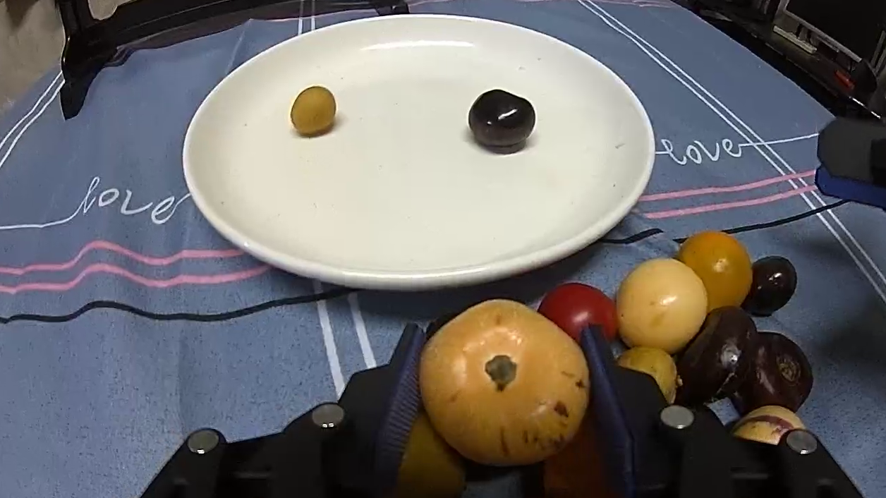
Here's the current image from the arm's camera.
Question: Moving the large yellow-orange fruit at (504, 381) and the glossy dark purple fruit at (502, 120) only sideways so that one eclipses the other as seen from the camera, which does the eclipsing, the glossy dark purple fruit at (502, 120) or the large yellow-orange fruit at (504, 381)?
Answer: the large yellow-orange fruit

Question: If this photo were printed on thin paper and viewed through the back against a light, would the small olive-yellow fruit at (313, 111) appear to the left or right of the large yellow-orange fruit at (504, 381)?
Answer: right

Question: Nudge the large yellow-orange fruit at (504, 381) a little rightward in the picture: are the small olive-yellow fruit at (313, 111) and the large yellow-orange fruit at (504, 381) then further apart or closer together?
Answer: further apart

